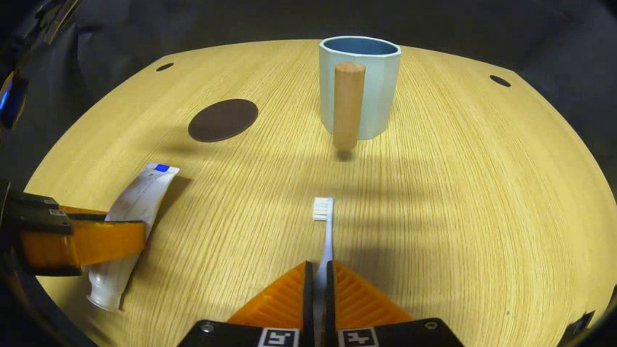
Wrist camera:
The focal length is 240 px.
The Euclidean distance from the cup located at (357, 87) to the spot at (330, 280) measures 13.5 cm.
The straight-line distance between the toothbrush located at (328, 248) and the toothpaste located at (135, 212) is 15.6 cm.
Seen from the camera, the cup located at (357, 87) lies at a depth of 14.1 cm.
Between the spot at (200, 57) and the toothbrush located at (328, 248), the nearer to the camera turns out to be the toothbrush located at (328, 248).
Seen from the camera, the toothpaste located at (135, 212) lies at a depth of 15.0 cm.
